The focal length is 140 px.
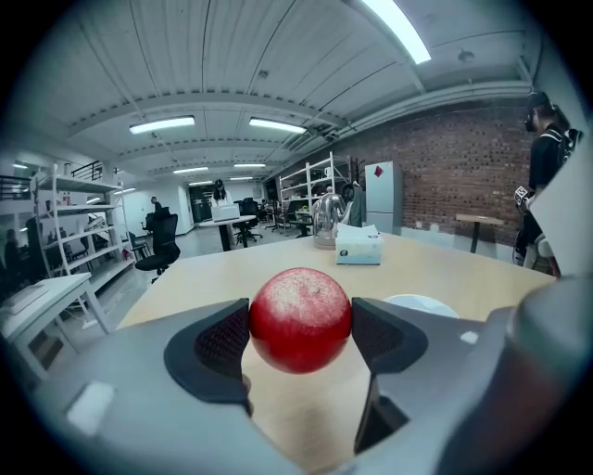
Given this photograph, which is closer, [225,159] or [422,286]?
[422,286]

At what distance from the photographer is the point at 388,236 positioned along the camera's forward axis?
2.009 feet

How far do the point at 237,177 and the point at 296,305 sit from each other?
558.6cm

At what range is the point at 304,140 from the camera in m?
3.388

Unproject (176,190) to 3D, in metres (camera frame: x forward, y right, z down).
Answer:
(4.282, -4.754, -1.684)

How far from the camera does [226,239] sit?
214.6 cm

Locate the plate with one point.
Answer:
(422, 302)

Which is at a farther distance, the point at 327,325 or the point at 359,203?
the point at 359,203

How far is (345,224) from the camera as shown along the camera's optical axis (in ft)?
1.603

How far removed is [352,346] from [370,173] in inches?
104.58

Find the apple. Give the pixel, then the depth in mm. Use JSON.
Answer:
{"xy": [301, 318], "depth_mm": 70}

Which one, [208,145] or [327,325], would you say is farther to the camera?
[208,145]

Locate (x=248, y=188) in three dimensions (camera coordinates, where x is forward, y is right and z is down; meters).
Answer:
(4.918, -1.866, -1.688)

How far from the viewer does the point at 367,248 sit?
1.181 feet

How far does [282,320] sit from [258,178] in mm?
5602

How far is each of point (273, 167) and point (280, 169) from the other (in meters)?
0.272

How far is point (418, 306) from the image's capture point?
0.180 m

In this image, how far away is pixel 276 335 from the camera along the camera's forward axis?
0.070m

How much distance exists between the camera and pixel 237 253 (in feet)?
1.769
